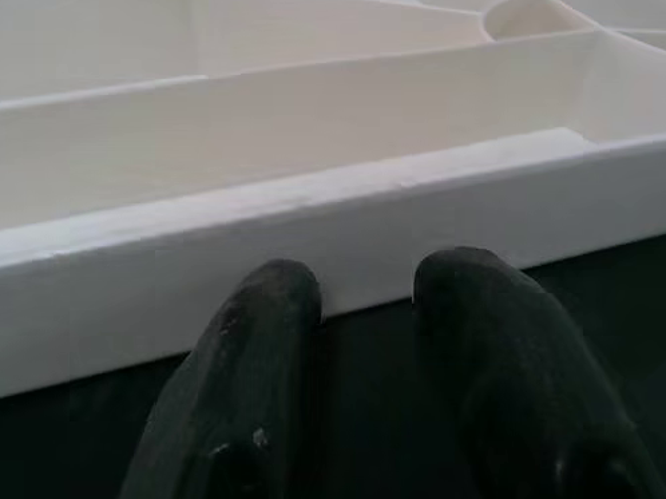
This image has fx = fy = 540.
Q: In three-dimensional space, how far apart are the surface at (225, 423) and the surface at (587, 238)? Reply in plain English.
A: 9.4 cm or so.
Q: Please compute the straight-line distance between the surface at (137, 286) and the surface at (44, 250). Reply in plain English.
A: Looks like 1.5 cm.
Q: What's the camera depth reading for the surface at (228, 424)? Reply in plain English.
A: The surface at (228, 424) sits about 5.9 cm away.
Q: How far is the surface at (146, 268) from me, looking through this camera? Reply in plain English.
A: Depth: 8.6 cm.
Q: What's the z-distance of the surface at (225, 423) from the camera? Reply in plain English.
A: 5.9 cm from the camera.
